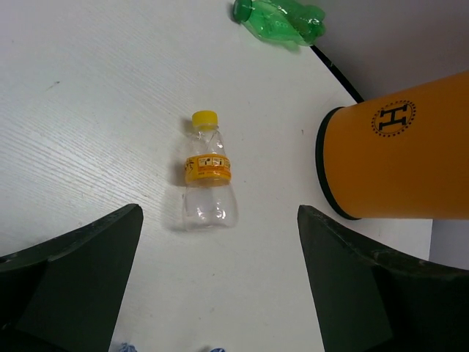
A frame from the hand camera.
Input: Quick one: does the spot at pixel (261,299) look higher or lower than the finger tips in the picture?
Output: The spot at pixel (261,299) is lower in the picture.
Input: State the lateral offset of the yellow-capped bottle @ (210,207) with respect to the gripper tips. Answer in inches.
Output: About 0.7 in to the left.
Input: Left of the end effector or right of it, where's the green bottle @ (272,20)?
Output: Right, no doubt.
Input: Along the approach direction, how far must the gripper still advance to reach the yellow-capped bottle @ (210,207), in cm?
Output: Still 10.5 cm.
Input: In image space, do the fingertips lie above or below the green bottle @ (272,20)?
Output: In the shot, the fingertips are below the green bottle @ (272,20).
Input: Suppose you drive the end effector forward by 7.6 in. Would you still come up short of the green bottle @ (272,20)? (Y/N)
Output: Y.
